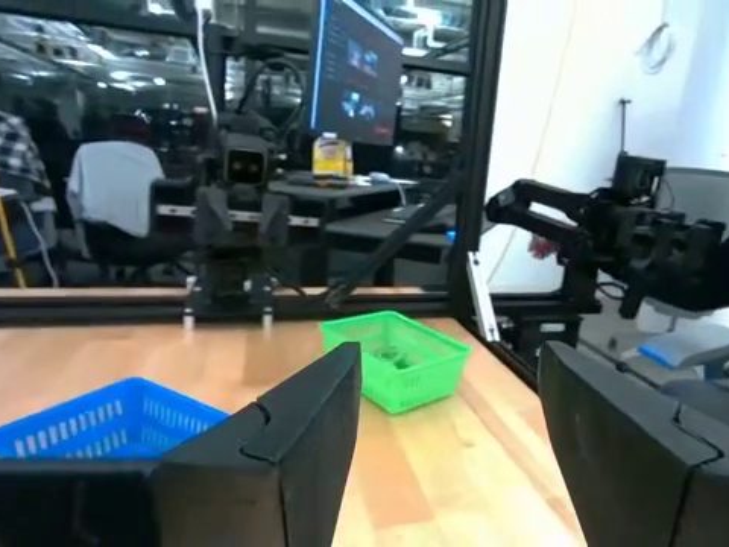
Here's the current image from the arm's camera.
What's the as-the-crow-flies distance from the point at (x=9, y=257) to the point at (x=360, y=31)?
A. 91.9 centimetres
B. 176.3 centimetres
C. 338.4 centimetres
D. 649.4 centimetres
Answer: B
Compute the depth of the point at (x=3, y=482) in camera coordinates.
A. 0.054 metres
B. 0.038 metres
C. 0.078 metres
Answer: B
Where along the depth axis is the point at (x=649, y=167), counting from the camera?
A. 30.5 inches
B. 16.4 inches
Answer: A
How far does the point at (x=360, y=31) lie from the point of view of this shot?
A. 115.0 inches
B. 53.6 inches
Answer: B
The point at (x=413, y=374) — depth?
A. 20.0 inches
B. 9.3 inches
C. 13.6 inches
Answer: A
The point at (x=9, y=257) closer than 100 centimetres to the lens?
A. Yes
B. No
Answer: B
